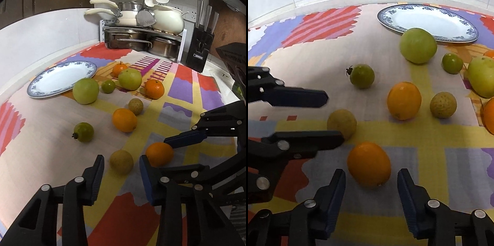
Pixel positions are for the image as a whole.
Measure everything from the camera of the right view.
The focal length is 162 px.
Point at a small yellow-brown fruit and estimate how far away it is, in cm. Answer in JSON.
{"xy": [343, 122], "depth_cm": 13.8}
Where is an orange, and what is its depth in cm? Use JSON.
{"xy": [369, 163], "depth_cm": 11.0}
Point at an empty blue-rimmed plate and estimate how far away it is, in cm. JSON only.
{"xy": [427, 21], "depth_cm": 28.0}
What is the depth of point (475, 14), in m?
0.301
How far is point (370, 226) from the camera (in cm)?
11.0
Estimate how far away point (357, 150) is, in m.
0.115
